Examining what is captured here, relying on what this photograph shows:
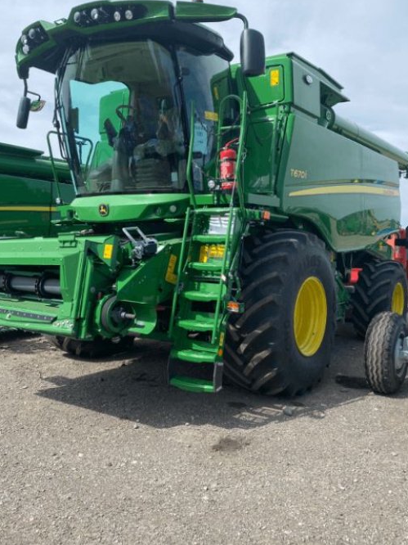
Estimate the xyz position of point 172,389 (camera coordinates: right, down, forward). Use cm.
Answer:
(-28, 103, 485)

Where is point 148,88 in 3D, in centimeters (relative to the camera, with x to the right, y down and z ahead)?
(-48, -157, 463)

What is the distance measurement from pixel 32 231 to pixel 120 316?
190 inches

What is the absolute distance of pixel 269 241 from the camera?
4.67 m

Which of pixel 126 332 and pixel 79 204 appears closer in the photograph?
pixel 126 332

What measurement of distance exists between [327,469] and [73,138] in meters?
3.66

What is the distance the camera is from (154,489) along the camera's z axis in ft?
9.96

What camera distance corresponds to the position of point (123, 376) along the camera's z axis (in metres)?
5.24

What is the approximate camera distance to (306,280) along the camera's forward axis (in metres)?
4.79

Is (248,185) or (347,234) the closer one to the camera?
(248,185)

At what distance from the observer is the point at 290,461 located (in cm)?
339

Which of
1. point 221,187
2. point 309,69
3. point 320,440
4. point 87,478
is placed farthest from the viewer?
point 309,69

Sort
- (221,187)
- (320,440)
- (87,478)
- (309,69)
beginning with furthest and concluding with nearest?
(309,69)
(221,187)
(320,440)
(87,478)

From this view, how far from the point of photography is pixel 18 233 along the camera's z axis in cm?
524

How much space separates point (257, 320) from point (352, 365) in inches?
92.5

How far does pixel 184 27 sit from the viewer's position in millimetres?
4348

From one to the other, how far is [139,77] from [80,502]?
132 inches

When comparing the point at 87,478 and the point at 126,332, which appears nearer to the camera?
the point at 87,478

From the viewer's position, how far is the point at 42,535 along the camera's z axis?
2551 millimetres

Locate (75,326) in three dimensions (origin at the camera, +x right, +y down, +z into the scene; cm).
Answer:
(-92, 39, 391)

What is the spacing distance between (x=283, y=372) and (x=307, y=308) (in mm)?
981

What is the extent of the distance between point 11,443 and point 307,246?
2.84m

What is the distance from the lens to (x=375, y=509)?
2838 millimetres
